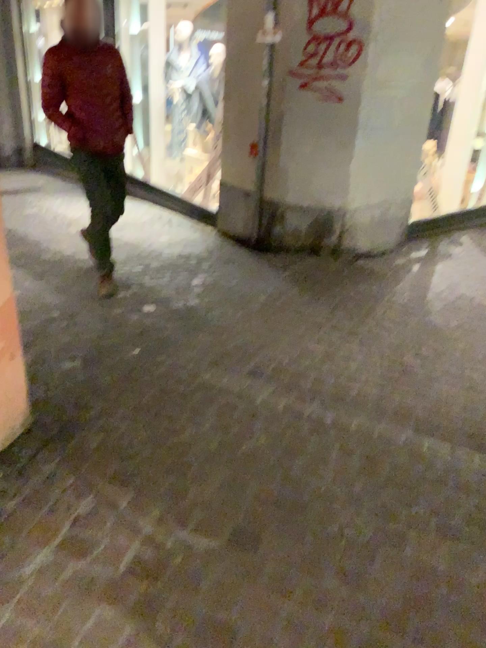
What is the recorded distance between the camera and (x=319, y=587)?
152 centimetres

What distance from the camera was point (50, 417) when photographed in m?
2.16

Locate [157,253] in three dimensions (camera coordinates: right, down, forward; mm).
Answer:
(-733, -550, 4559)

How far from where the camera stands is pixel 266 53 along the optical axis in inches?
171

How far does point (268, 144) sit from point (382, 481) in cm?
336

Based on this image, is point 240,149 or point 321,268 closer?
point 321,268

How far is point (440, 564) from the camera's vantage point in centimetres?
163

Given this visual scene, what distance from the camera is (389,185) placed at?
4.71 meters

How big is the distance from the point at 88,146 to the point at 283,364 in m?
1.95

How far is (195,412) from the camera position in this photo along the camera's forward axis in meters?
2.29

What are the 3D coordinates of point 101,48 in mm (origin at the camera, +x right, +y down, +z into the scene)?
(-897, -1712, 3369)

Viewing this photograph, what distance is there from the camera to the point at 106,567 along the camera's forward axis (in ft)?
4.94

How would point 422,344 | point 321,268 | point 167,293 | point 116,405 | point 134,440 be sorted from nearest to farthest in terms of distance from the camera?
1. point 134,440
2. point 116,405
3. point 422,344
4. point 167,293
5. point 321,268

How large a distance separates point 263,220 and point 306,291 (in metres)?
1.26

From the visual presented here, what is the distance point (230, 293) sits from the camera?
367 centimetres

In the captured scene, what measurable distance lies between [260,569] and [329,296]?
2.44 meters

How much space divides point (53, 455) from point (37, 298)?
5.81ft

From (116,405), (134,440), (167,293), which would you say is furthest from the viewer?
(167,293)

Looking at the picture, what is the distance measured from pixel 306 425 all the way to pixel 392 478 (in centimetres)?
43

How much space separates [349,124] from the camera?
416 centimetres

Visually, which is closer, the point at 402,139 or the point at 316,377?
the point at 316,377

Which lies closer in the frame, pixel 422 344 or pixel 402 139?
pixel 422 344

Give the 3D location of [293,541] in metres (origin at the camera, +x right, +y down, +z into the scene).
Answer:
(0.16, 0.71, 1.67)
